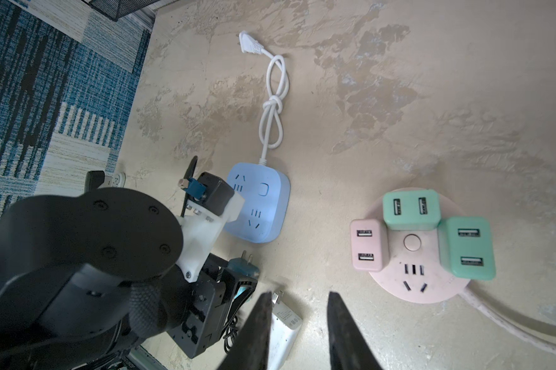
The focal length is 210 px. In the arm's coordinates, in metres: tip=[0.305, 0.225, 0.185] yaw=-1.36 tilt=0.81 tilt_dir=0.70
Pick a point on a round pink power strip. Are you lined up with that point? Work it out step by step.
Round pink power strip: at (413, 278)
Going straight down, the gripper lands at: (366, 268)
Error right in the picture ≈ 0.046 m
Error up in the picture ≈ -0.003 m
Picture right, in the arm's axes = (cos(yaw), sin(yaw)) = (cos(-1.36), sin(-1.36)) = (0.209, -0.978)
Picture up, in the arm's axes = (-sin(yaw), cos(yaw)) = (0.978, 0.209)
Move = error right × picture right + error up × picture up = 0.046 × (0.209, -0.978) + (-0.003) × (0.978, 0.209) = (0.007, -0.046) m
New position = tip + move = (0.305, 0.225) + (0.007, -0.046) = (0.312, 0.179) m
Distance to move = √(0.007² + (-0.046)²) = 0.047 m
Lined up (within 0.02 m)? 0.047 ≥ 0.02, so no
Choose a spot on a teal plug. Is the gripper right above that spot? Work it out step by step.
Teal plug: at (464, 233)
Going straight down, the gripper lands at: (366, 268)
Error right in the picture ≈ 0.081 m
Error up in the picture ≈ 0.034 m
Picture right, in the arm's axes = (cos(yaw), sin(yaw)) = (cos(-1.36), sin(-1.36)) = (0.209, -0.978)
Picture up, in the arm's axes = (-sin(yaw), cos(yaw)) = (0.978, 0.209)
Move = error right × picture right + error up × picture up = 0.081 × (0.209, -0.978) + 0.034 × (0.978, 0.209) = (0.050, -0.072) m
New position = tip + move = (0.305, 0.225) + (0.050, -0.072) = (0.355, 0.153) m
Distance to move = √(0.050² + (-0.072)²) = 0.088 m
Lined up (within 0.02 m)? 0.088 ≥ 0.02, so no
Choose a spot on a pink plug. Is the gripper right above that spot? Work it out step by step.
Pink plug: at (369, 230)
Going straight down, the gripper lands at: (366, 268)
Error right in the picture ≈ 0.017 m
Error up in the picture ≈ 0.036 m
Picture right, in the arm's axes = (cos(yaw), sin(yaw)) = (cos(-1.36), sin(-1.36)) = (0.209, -0.978)
Picture up, in the arm's axes = (-sin(yaw), cos(yaw)) = (0.978, 0.209)
Move = error right × picture right + error up × picture up = 0.017 × (0.209, -0.978) + 0.036 × (0.978, 0.209) = (0.039, -0.009) m
New position = tip + move = (0.305, 0.225) + (0.039, -0.009) = (0.344, 0.216) m
Distance to move = √(0.039² + (-0.009)²) = 0.040 m
Lined up (within 0.02 m)? 0.040 ≥ 0.02, so no
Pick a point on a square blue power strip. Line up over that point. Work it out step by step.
Square blue power strip: at (262, 184)
Going straight down, the gripper lands at: (366, 268)
Error right in the picture ≈ -0.127 m
Error up in the picture ≈ 0.098 m
Picture right, in the arm's axes = (cos(yaw), sin(yaw)) = (cos(-1.36), sin(-1.36)) = (0.209, -0.978)
Picture up, in the arm's axes = (-sin(yaw), cos(yaw)) = (0.978, 0.209)
Move = error right × picture right + error up × picture up = -0.127 × (0.209, -0.978) + 0.098 × (0.978, 0.209) = (0.069, 0.145) m
New position = tip + move = (0.305, 0.225) + (0.069, 0.145) = (0.374, 0.370) m
Distance to move = √(0.069² + 0.145²) = 0.161 m
Already lined up (within 0.02 m)? 0.161 ≥ 0.02, so no
